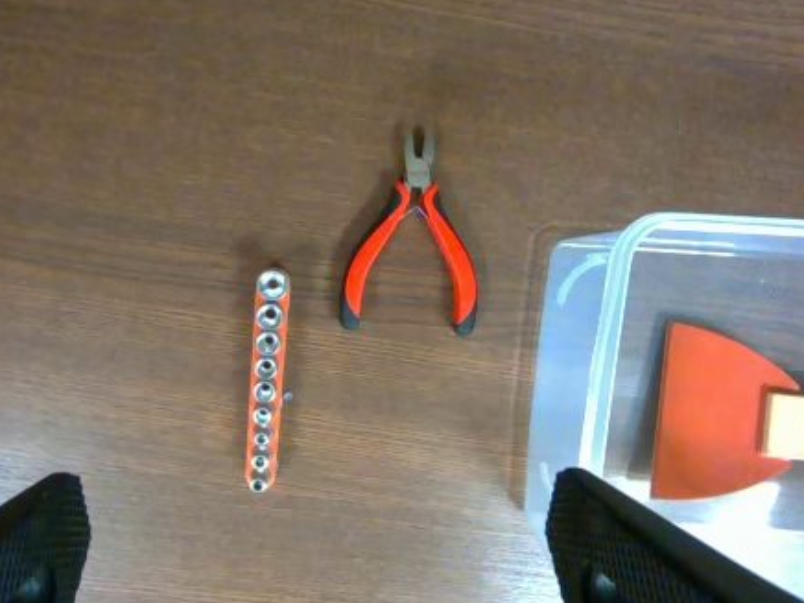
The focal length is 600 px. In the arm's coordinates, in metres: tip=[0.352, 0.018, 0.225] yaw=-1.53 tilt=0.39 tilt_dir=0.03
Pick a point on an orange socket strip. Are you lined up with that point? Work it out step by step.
Orange socket strip: pixel (273, 297)
Where the gripper would land: (320, 325)
Error right in the image ≈ -0.024 m
Error up in the image ≈ 0.016 m
Image right, in the arm's axes = (cos(yaw), sin(yaw)) = (cos(-1.53), sin(-1.53)) = (0.041, -0.999)
Image up, in the arm's axes = (-sin(yaw), cos(yaw)) = (0.999, 0.041)
Move = error right × image right + error up × image up = -0.024 × (0.041, -0.999) + 0.016 × (0.999, 0.041) = (0.015, 0.025) m
Goal = tip + move = (0.352, 0.018) + (0.015, 0.025) = (0.367, 0.043) m
Distance to move = √(0.015² + 0.025²) = 0.029 m
Lined up (within 0.02 m)? 0.029 ≥ 0.02, so no
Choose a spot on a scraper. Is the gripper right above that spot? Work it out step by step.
Scraper: pixel (740, 425)
Where the gripper would land: (320, 325)
Error right in the image ≈ 0.229 m
Error up in the image ≈ -0.052 m
Image right, in the arm's axes = (cos(yaw), sin(yaw)) = (cos(-1.53), sin(-1.53)) = (0.041, -0.999)
Image up, in the arm's axes = (-sin(yaw), cos(yaw)) = (0.999, 0.041)
Move = error right × image right + error up × image up = 0.229 × (0.041, -0.999) + (-0.052) × (0.999, 0.041) = (-0.043, -0.231) m
Goal = tip + move = (0.352, 0.018) + (-0.043, -0.231) = (0.309, -0.213) m
Distance to move = √((-0.043)² + (-0.231)²) = 0.235 m
Lined up (within 0.02 m)? 0.235 ≥ 0.02, so no
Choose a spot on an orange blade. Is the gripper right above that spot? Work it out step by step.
Orange blade: pixel (720, 378)
Where the gripper would land: (320, 325)
Error right in the image ≈ 0.219 m
Error up in the image ≈ -0.028 m
Image right, in the arm's axes = (cos(yaw), sin(yaw)) = (cos(-1.53), sin(-1.53)) = (0.041, -0.999)
Image up, in the arm's axes = (-sin(yaw), cos(yaw)) = (0.999, 0.041)
Move = error right × image right + error up × image up = 0.219 × (0.041, -0.999) + (-0.028) × (0.999, 0.041) = (-0.019, -0.220) m
Goal = tip + move = (0.352, 0.018) + (-0.019, -0.220) = (0.333, -0.202) m
Distance to move = √((-0.019)² + (-0.220)²) = 0.221 m
Lined up (within 0.02 m)? 0.221 ≥ 0.02, so no
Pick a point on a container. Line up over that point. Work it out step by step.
Container: pixel (793, 286)
Where the gripper would land: (320, 325)
Error right in the image ≈ 0.265 m
Error up in the image ≈ 0.022 m
Image right, in the arm's axes = (cos(yaw), sin(yaw)) = (cos(-1.53), sin(-1.53)) = (0.041, -0.999)
Image up, in the arm's axes = (-sin(yaw), cos(yaw)) = (0.999, 0.041)
Move = error right × image right + error up × image up = 0.265 × (0.041, -0.999) + 0.022 × (0.999, 0.041) = (0.033, -0.264) m
Goal = tip + move = (0.352, 0.018) + (0.033, -0.264) = (0.385, -0.246) m
Distance to move = √(0.033² + (-0.264)²) = 0.266 m
Lined up already (within 0.02 m)? 0.266 ≥ 0.02, so no
